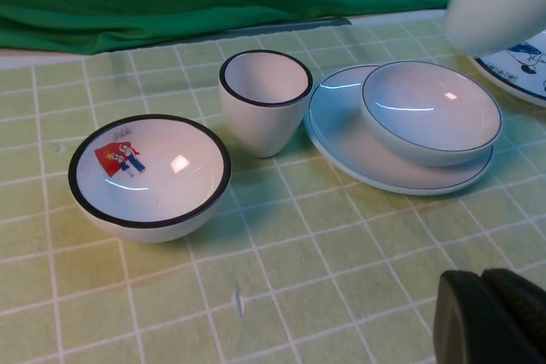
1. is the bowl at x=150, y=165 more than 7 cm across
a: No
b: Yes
b
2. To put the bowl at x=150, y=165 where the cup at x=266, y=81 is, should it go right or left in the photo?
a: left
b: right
b
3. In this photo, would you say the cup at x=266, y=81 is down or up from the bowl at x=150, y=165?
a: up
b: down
a
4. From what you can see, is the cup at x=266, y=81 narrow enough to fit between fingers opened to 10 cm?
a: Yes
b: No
a
